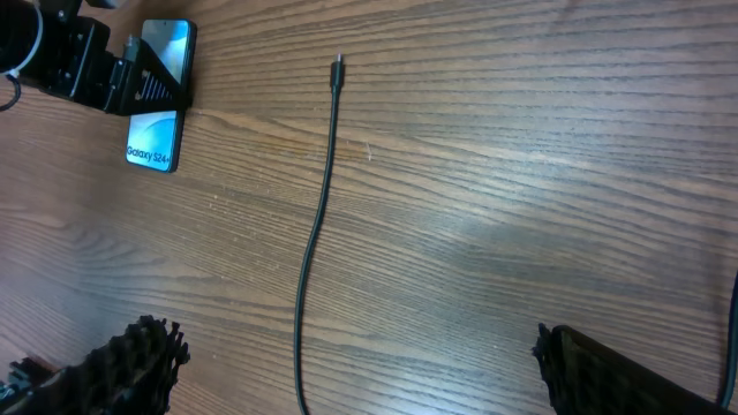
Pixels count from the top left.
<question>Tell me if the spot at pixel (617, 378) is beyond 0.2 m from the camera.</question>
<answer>No</answer>
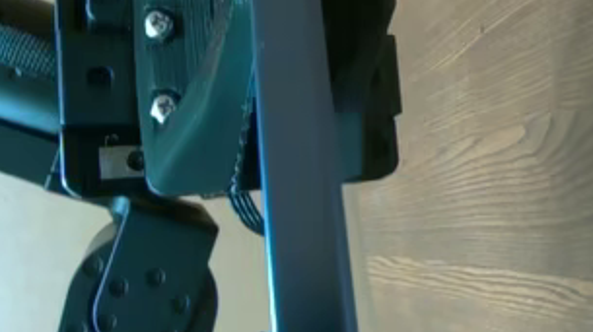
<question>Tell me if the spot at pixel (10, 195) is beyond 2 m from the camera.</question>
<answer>No</answer>
